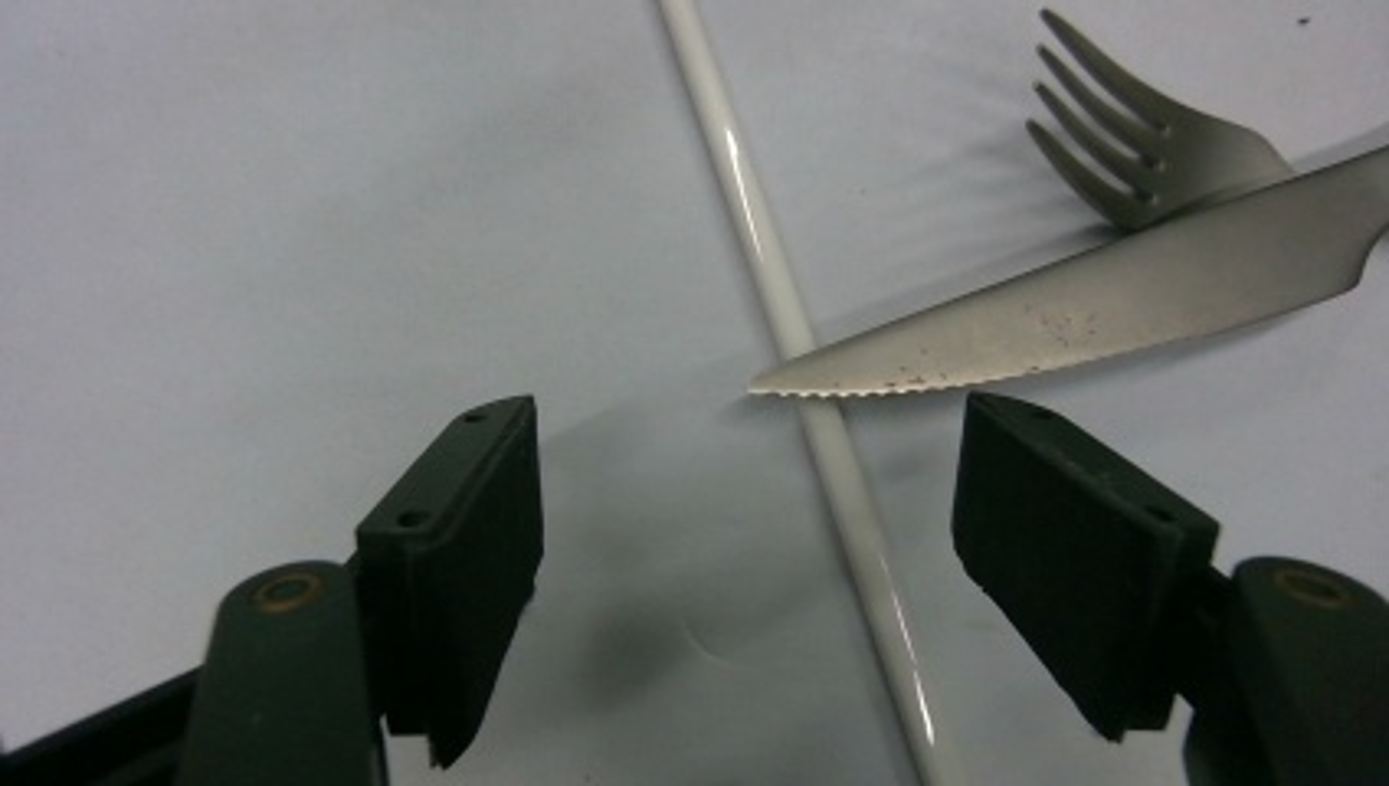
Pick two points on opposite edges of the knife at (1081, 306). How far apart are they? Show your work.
Actual size ≈ 1.7 cm
Opposite edges: (1066, 259), (1099, 359)
Apparent size = √((1099 − 1066)² + (359 − 259)²) = 105 px
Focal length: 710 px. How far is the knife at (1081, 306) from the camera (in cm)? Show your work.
Depth = focal length × actual size ÷ apparent size = 710 × 1.7 ÷ 105 = 11.5 cm
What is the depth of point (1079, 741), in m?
0.12
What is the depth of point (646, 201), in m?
0.12
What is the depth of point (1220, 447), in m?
0.12
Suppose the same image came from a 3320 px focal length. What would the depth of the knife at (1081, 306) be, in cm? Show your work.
Depth = focal length × actual size ÷ apparent size = 3320 × 1.7 ÷ 105 = 53.8 cm
